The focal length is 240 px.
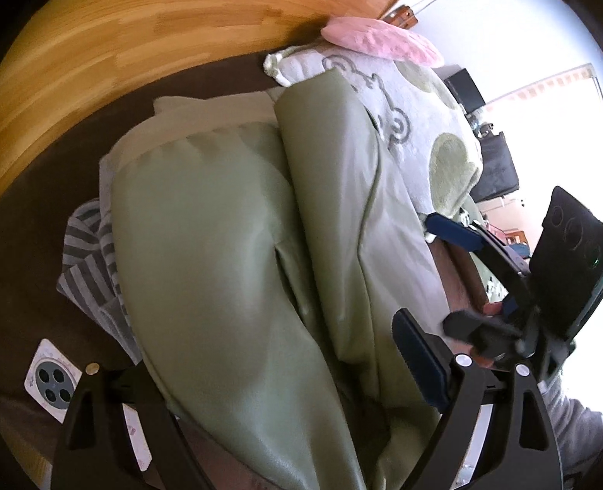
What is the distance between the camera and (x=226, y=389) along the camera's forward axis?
0.230 feet

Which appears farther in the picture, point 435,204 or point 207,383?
point 435,204

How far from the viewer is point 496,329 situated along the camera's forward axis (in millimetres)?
80

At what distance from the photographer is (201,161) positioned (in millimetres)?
109

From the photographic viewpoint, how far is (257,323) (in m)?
0.093

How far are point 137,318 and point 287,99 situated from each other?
0.503ft

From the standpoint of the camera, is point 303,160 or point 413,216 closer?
point 303,160

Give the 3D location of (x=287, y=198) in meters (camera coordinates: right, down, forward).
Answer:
(-0.008, -0.026, 0.133)

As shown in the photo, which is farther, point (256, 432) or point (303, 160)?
point (303, 160)

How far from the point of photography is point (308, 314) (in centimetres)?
11.9

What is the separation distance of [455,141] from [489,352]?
24.32 inches

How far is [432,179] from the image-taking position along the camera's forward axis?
1.696ft

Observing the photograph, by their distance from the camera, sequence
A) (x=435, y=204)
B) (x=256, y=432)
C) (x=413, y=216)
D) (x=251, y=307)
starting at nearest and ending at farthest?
1. (x=256, y=432)
2. (x=251, y=307)
3. (x=413, y=216)
4. (x=435, y=204)

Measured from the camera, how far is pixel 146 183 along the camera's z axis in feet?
0.304

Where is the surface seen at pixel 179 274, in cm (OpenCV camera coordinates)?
(-4.8, 1.1, 8.4)

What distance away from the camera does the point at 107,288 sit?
143mm

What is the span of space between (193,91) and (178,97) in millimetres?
172

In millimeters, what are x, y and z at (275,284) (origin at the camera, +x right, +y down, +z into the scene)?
(-12, 19, 111)

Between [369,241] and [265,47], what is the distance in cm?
53.7

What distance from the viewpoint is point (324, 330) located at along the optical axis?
122 mm

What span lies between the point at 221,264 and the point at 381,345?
0.295 ft

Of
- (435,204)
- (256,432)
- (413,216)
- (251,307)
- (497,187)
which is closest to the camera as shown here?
(256,432)
